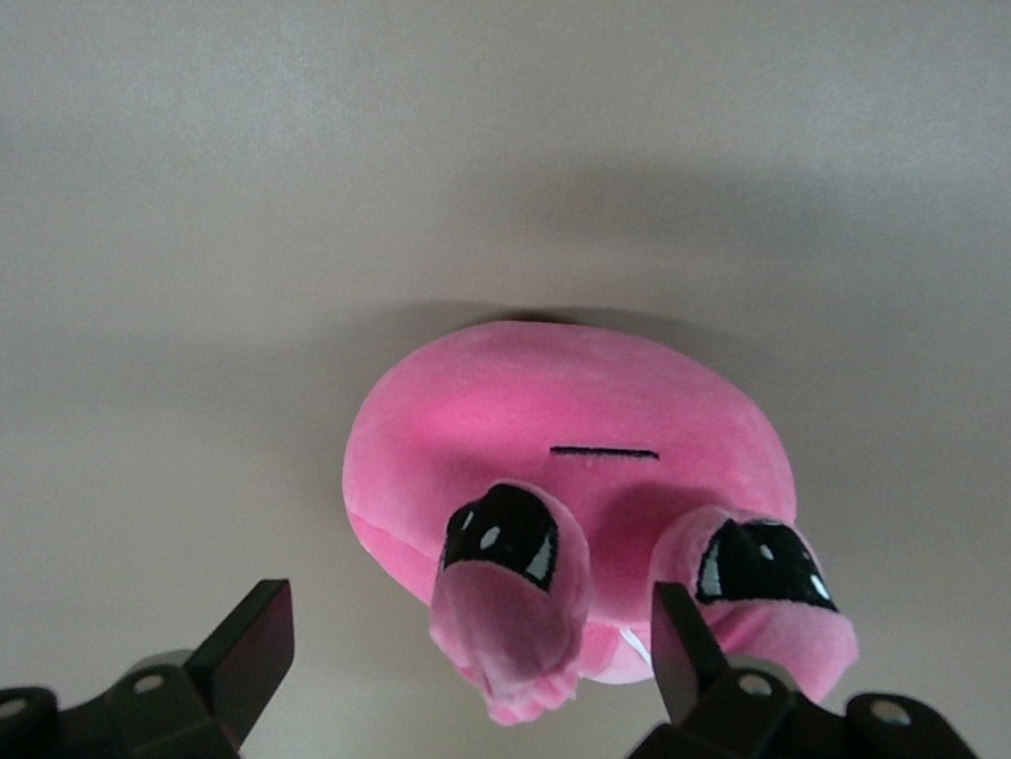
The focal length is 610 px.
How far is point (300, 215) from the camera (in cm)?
28.3
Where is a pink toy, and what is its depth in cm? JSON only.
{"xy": [542, 470], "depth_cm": 22.8}
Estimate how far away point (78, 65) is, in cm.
25.8
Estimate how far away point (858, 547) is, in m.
0.363
